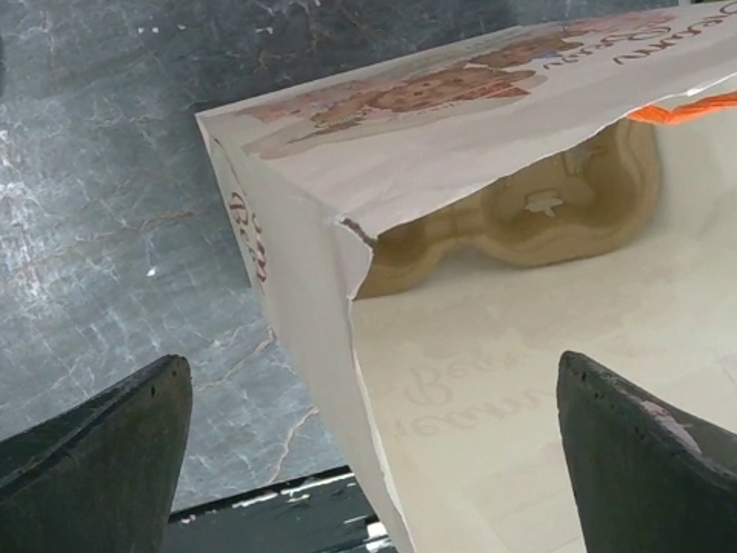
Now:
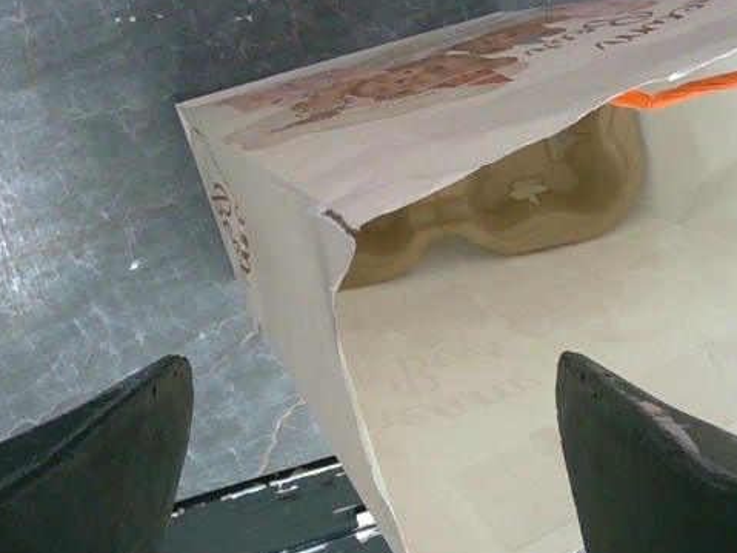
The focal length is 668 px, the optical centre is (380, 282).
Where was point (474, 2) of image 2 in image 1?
[492, 16]
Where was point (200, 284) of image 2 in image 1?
[216, 291]
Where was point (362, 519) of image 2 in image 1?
[373, 530]
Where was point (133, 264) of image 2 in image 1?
[150, 270]
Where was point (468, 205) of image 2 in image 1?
[483, 217]
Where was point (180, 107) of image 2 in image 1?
[200, 116]
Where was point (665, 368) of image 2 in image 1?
[680, 383]
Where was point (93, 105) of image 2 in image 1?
[114, 114]
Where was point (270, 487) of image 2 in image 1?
[281, 496]
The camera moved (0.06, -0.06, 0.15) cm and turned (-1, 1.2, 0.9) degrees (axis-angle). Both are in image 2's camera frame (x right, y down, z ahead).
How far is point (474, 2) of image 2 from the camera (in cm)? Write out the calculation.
In image 1: (492, 16)
Lens distortion: small
Without the rotation = (492, 16) rotated by (1, -1.2, -0.9) degrees = (474, 2)
Parallax in x = 474 - 474 = 0 px, too small to triangulate
Depth: about 40.7 cm
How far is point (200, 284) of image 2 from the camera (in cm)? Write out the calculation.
In image 1: (216, 291)
Lens distortion: small
Without the rotation = (216, 291) rotated by (1, -1.2, -0.9) degrees = (201, 282)
Parallax in y = 282 - 284 = -2 px, too small to triangulate
Depth: about 39.6 cm
